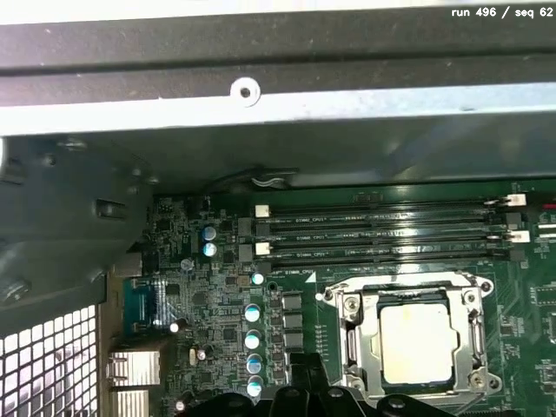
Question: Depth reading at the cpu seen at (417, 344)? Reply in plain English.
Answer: About 19.1 cm from the camera.

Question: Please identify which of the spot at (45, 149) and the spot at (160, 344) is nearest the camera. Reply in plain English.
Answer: Pretty sure it's the spot at (45, 149).

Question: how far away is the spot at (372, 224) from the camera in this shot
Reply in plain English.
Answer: 20.1 cm or so.

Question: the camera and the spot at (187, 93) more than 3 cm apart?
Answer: yes

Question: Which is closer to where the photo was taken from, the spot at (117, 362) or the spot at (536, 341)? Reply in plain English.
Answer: That would be the spot at (117, 362).

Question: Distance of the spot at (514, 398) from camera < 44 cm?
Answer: yes

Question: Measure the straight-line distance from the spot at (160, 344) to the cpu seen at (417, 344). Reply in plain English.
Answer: About 13.9 cm, straight-line.

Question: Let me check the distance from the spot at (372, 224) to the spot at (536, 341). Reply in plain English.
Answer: Close to 11.9 cm.

